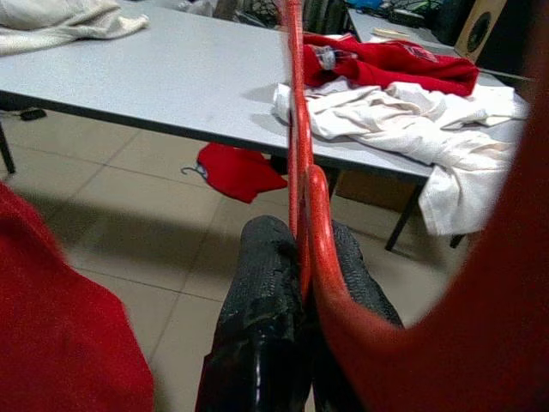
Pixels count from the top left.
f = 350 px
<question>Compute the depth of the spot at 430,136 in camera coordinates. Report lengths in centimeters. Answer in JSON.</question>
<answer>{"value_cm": 47.1}</answer>
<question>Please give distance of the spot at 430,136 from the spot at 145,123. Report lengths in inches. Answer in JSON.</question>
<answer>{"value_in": 15.4}</answer>
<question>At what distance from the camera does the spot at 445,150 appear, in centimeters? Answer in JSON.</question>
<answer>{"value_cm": 46.5}</answer>
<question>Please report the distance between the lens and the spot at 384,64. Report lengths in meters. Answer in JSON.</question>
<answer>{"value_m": 0.608}</answer>
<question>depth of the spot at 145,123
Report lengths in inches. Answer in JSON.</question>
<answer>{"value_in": 19.1}</answer>
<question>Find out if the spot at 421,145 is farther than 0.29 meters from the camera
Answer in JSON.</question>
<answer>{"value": true}</answer>
